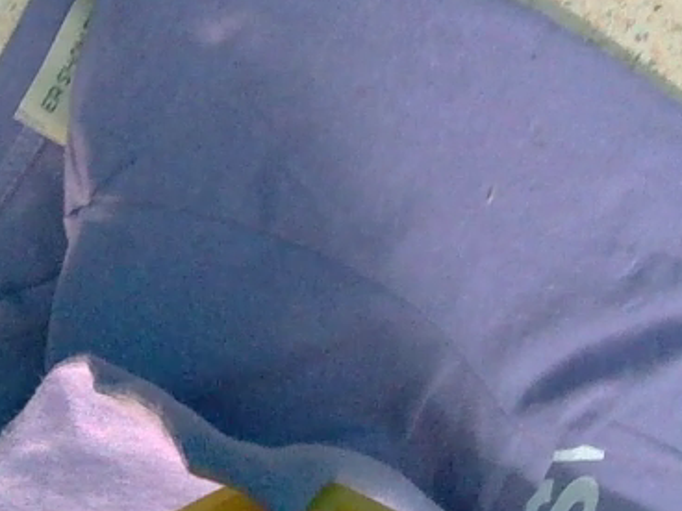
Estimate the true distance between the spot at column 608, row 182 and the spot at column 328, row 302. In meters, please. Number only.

0.107

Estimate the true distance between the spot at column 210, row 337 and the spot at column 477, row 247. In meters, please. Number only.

0.091

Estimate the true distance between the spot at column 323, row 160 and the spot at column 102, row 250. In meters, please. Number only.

0.070

